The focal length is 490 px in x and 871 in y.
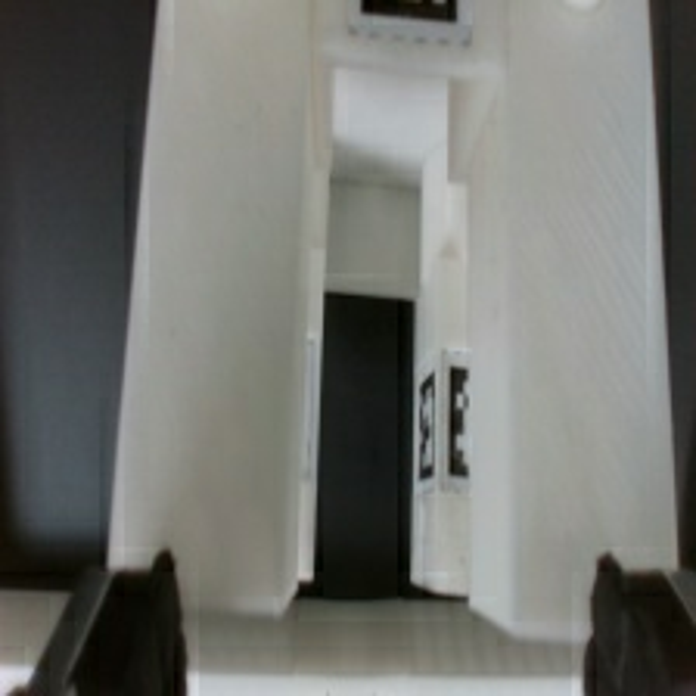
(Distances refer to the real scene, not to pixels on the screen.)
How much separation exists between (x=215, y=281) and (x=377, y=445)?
13.6 centimetres

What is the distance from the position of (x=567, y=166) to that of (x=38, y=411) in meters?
0.22

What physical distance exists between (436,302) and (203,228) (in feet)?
0.30

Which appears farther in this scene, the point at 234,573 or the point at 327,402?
the point at 327,402

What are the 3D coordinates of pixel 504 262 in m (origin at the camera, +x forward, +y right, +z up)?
(0.103, 0.032, 0.009)

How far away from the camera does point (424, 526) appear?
17.4 cm

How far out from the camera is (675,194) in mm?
205

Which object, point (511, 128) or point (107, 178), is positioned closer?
point (511, 128)

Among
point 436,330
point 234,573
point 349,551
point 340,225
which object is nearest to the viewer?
point 234,573

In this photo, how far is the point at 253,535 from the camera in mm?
95

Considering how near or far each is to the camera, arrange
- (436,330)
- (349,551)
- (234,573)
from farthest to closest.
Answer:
(349,551)
(436,330)
(234,573)

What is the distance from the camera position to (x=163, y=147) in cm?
9.8

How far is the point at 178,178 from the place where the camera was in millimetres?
99

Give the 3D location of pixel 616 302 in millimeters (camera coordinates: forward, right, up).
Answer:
(100, 53, 5)

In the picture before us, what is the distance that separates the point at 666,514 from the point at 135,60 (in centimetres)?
19.2

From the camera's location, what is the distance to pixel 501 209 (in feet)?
0.34

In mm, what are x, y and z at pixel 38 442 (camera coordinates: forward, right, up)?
(222, -142, -25)

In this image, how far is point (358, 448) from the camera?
0.736 feet

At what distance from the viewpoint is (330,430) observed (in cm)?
22.2

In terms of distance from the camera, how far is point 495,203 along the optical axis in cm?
10.6

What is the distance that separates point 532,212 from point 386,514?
143 mm

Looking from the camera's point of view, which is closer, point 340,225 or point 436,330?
point 436,330
